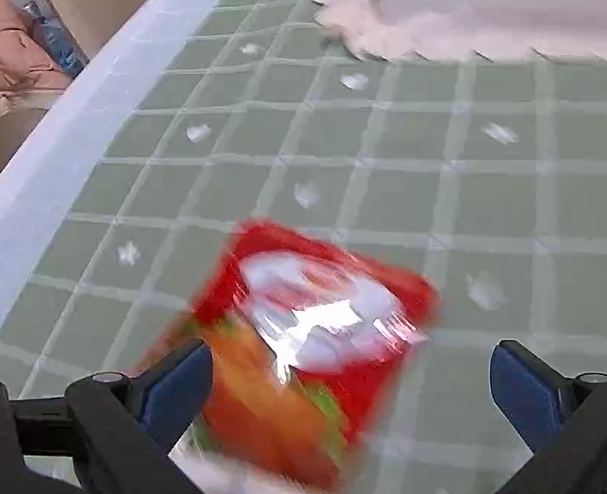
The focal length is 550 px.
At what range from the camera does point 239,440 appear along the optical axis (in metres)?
0.209

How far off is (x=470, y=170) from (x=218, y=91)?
200 millimetres

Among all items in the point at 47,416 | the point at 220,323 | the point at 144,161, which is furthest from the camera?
the point at 144,161

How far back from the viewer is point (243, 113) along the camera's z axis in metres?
0.367

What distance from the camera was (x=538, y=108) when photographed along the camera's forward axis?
29.7 cm

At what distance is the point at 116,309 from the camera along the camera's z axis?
0.289 m

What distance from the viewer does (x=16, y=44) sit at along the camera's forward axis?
0.850m

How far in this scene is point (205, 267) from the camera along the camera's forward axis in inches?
11.41

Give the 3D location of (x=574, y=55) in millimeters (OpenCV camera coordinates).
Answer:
(173, -122, 317)

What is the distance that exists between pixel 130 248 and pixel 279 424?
157 mm

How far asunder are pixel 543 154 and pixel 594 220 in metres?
0.051

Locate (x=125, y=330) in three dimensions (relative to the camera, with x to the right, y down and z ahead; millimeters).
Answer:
(-92, 43, 279)

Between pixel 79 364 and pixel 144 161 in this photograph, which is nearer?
pixel 79 364

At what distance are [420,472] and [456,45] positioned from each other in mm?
277

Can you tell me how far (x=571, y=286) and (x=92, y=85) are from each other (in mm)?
420

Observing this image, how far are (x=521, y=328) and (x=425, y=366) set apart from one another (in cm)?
4.3

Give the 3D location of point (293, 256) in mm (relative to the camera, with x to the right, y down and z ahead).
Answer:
(-5, 4, 257)

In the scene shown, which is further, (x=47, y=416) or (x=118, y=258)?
(x=118, y=258)

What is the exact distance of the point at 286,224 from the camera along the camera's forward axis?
0.965ft

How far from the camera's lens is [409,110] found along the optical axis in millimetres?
325

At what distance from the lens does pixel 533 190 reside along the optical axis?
10.32 inches

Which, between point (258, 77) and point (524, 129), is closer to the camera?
point (524, 129)

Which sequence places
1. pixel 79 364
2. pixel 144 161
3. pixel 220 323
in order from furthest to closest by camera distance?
pixel 144 161 > pixel 79 364 > pixel 220 323
